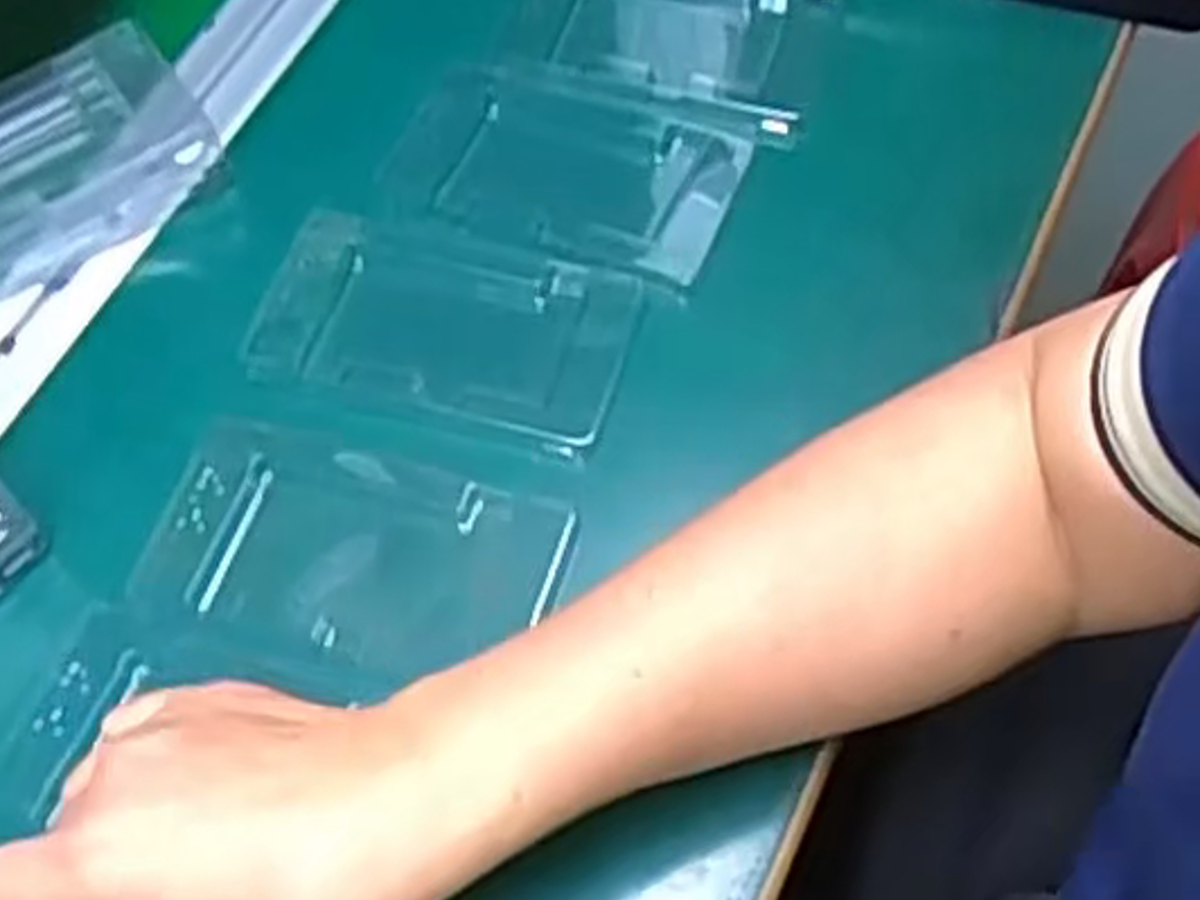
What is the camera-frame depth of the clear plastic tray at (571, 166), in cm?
55.9
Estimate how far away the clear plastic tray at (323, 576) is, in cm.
48.1
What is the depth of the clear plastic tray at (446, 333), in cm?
52.3
